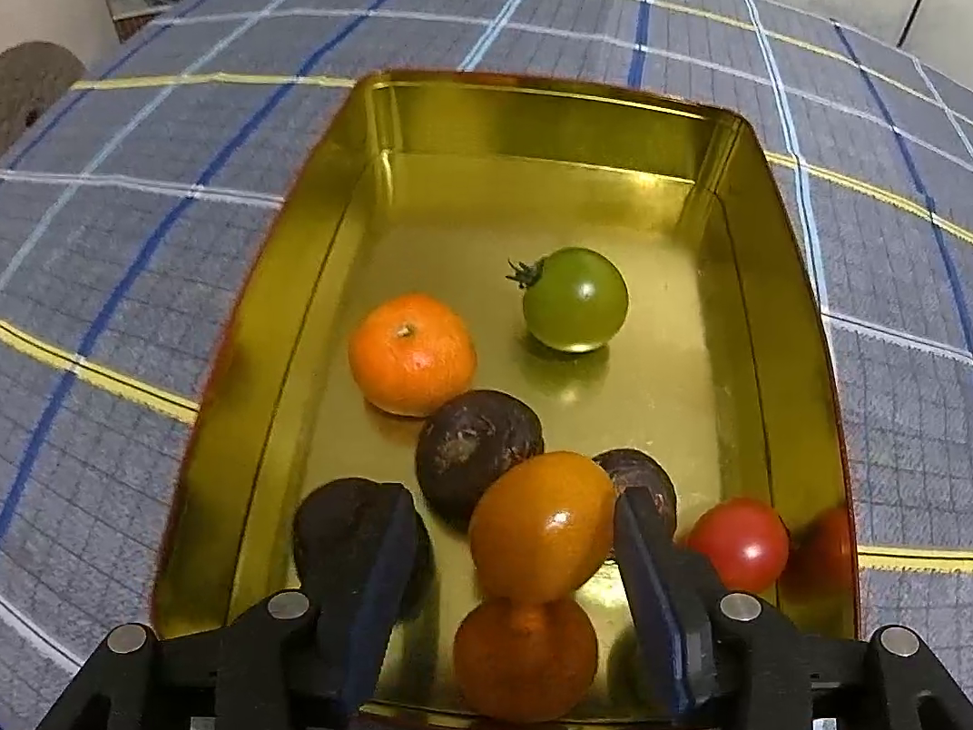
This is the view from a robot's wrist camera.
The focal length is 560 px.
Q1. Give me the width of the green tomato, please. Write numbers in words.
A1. Four centimetres.

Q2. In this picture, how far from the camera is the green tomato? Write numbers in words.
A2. Eighteen centimetres.

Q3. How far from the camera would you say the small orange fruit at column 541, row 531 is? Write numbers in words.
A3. Twelve centimetres.

